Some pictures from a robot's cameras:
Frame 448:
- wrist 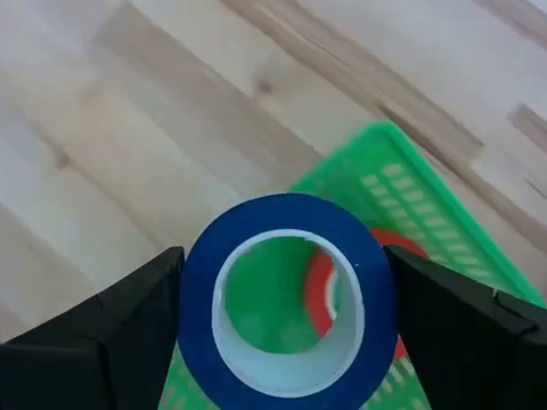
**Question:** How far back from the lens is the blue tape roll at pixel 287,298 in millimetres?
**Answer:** The blue tape roll at pixel 287,298 sits about 197 millimeters away.

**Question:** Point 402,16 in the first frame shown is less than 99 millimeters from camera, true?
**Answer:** no

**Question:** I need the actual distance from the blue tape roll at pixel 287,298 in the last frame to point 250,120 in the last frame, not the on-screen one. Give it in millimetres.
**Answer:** Close to 98 millimeters.

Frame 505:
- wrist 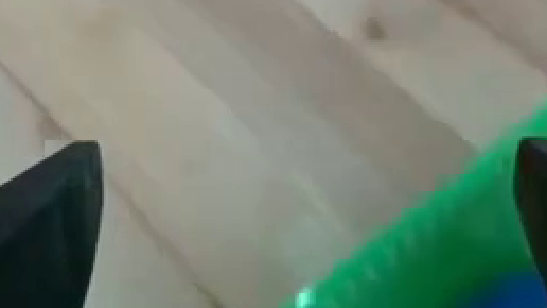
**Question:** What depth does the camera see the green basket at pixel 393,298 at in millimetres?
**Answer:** Maybe 229 millimeters.

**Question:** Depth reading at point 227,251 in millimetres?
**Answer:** I'd estimate 237 millimeters.

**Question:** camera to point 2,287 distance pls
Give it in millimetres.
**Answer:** I'd say 74 millimeters.

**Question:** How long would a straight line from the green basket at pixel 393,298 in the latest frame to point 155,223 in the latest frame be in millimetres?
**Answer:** 82 millimeters

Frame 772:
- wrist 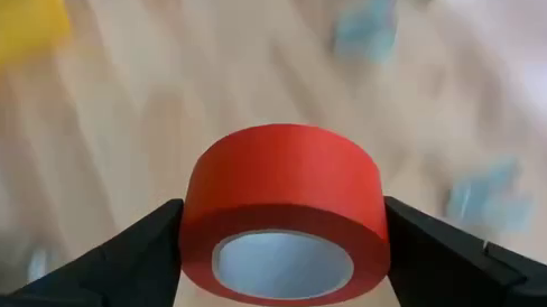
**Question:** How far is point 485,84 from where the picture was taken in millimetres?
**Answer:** Looks like 343 millimeters.

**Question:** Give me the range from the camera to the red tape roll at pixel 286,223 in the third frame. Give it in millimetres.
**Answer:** About 81 millimeters.

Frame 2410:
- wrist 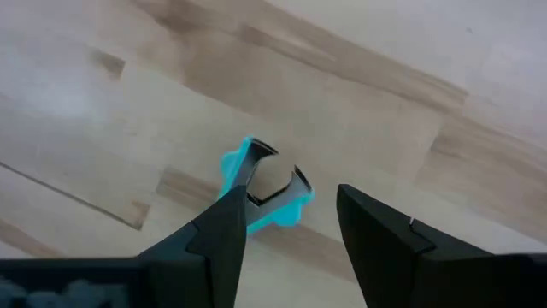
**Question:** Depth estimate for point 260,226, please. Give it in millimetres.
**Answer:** 142 millimeters.

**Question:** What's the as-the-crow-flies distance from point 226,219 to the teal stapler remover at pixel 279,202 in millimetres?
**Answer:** Around 65 millimeters.

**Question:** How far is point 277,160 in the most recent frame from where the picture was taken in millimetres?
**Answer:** It's 152 millimeters away.

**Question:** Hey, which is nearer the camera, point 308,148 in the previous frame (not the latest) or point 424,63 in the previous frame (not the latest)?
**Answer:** Point 308,148 in the previous frame (not the latest).

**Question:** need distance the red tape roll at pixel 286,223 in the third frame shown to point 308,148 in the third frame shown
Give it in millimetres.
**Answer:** Around 18 millimeters, point to point.

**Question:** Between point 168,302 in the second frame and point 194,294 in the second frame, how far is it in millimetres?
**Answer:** Estimated: 9 millimeters.

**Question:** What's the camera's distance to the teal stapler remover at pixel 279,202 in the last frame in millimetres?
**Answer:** That's 137 millimeters.

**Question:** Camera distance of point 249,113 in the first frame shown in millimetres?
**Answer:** Close to 202 millimeters.

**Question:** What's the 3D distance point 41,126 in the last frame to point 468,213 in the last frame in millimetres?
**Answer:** That's roughly 249 millimeters.

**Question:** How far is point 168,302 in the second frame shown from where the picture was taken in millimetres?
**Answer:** Around 237 millimeters.

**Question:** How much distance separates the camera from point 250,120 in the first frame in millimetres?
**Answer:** It's 202 millimeters away.

